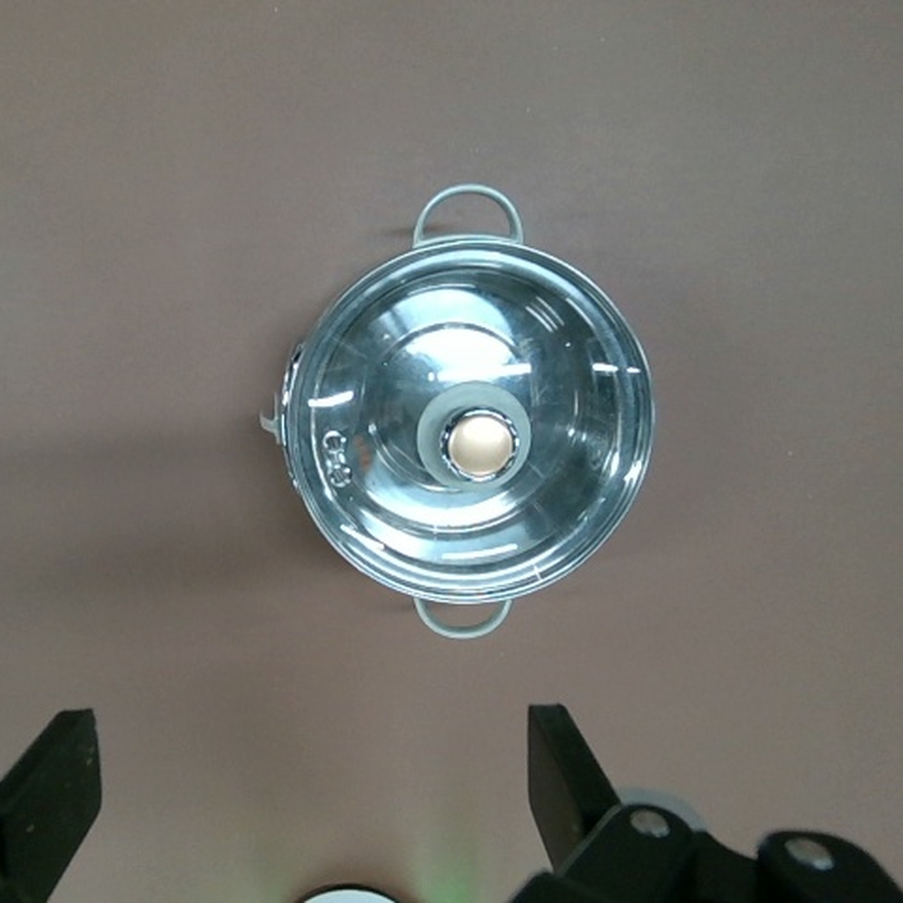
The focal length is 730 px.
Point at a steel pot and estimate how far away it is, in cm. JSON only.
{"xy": [463, 418], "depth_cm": 42.9}
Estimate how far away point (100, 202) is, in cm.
57.8
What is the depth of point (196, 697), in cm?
65.6
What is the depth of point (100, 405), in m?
0.609
